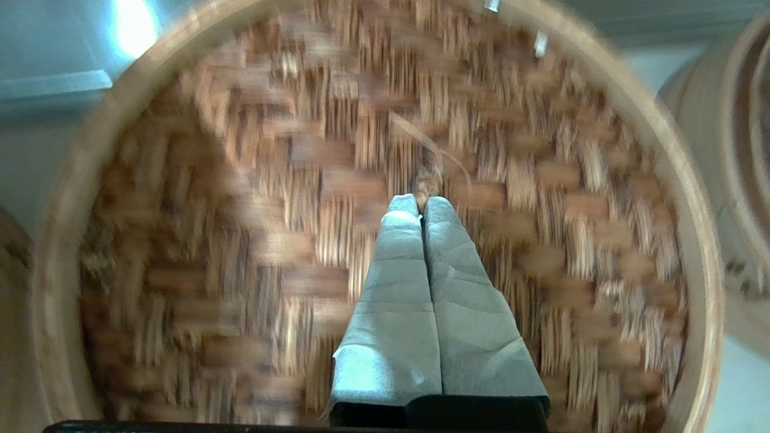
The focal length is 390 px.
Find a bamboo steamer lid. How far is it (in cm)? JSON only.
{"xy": [249, 148], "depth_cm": 15.9}
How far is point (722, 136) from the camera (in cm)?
23.1
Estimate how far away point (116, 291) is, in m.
0.144
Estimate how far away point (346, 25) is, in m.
0.177
